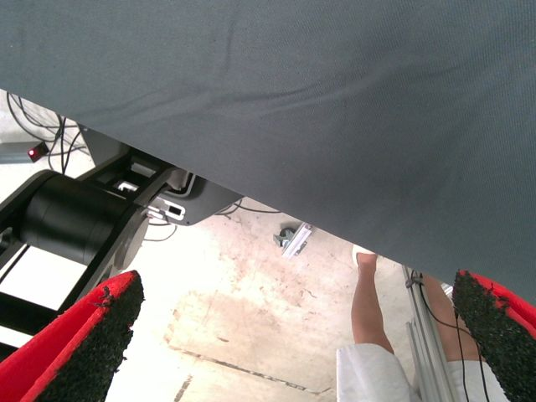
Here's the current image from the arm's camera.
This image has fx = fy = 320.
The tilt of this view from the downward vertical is 37°.
